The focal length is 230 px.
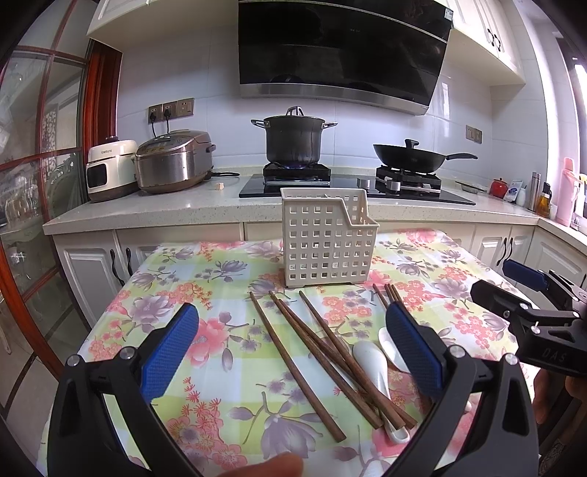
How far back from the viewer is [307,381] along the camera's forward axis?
204mm

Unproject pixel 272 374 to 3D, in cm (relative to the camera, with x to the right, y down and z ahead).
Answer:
(-2.1, 14.2, 21.3)

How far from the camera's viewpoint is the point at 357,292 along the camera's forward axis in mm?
353

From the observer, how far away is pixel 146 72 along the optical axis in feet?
2.439

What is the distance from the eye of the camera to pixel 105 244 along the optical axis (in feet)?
1.651

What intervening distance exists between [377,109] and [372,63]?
0.283m

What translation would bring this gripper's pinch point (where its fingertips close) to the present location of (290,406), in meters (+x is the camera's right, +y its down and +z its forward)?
(-0.002, 0.123, 0.045)

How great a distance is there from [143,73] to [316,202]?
1239mm

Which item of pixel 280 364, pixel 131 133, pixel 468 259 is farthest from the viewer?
pixel 131 133

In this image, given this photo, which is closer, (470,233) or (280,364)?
(280,364)

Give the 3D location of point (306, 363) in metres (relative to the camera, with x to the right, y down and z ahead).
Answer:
(0.016, 0.136, 0.228)

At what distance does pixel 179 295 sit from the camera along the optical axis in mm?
334

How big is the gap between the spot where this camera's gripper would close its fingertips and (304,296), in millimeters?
214

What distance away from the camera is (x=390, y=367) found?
0.693 ft

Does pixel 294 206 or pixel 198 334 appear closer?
pixel 198 334

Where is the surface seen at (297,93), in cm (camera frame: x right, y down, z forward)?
(2.1, -63.8, 83.1)

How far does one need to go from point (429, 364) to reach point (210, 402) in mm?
205

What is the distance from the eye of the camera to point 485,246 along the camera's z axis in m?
0.634

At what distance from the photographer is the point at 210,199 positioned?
54.1cm

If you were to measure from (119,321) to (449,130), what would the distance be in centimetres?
162.0

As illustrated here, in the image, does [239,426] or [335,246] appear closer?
[239,426]

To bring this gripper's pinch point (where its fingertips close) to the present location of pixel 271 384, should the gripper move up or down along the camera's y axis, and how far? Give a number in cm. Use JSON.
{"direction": "down", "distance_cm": 11.3}

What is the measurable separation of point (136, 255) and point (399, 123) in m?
1.282

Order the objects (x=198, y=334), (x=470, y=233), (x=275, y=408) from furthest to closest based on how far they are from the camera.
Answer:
(x=470, y=233)
(x=198, y=334)
(x=275, y=408)

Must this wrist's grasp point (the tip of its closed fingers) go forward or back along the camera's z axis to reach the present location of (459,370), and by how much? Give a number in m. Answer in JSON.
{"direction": "back", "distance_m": 0.079}

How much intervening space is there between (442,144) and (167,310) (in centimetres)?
147.1

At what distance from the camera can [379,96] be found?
2.721 ft
